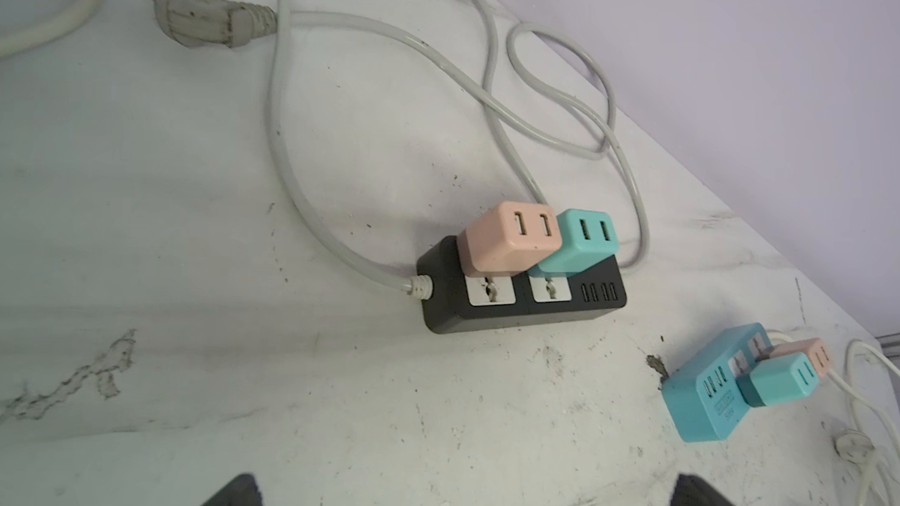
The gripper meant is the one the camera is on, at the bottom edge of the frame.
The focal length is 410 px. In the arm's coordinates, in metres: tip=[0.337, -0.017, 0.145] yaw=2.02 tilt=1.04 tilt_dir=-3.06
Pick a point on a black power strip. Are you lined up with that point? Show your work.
Black power strip: at (598, 288)
Where the gripper would land if lowered vertically: (322, 498)
Offset right in the image ≈ 0.169 m
Offset up in the image ≈ 0.126 m
Image right, in the arm's axes = (cos(yaw), sin(yaw)) = (cos(2.02), sin(2.02)) = (-0.434, 0.901)
Image up, in the arm's axes = (-sin(yaw), cos(yaw)) = (-0.901, -0.434)
Move = offset right × image right + offset up × image up = 0.169 × (-0.434, 0.901) + 0.126 × (-0.901, -0.434) = (-0.187, 0.098) m
Target = tip + move = (0.337, -0.017) + (-0.187, 0.098) = (0.150, 0.081) m
Length of the move = √((-0.187)² + 0.098²) = 0.211 m
Lined up (within 0.02 m)? 0.211 ≥ 0.02, so no
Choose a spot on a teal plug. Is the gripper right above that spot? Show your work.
Teal plug: at (785, 379)
Where the gripper would land if lowered vertically: (322, 498)
Offset right in the image ≈ 0.331 m
Offset up in the image ≈ 0.076 m
Image right, in the arm's axes = (cos(yaw), sin(yaw)) = (cos(2.02), sin(2.02)) = (-0.434, 0.901)
Image up, in the arm's axes = (-sin(yaw), cos(yaw)) = (-0.901, -0.434)
Move = offset right × image right + offset up × image up = 0.331 × (-0.434, 0.901) + 0.076 × (-0.901, -0.434) = (-0.212, 0.265) m
Target = tip + move = (0.337, -0.017) + (-0.212, 0.265) = (0.125, 0.248) m
Length of the move = √((-0.212)² + 0.265²) = 0.339 m
Lined up (within 0.02 m)? 0.339 ≥ 0.02, so no
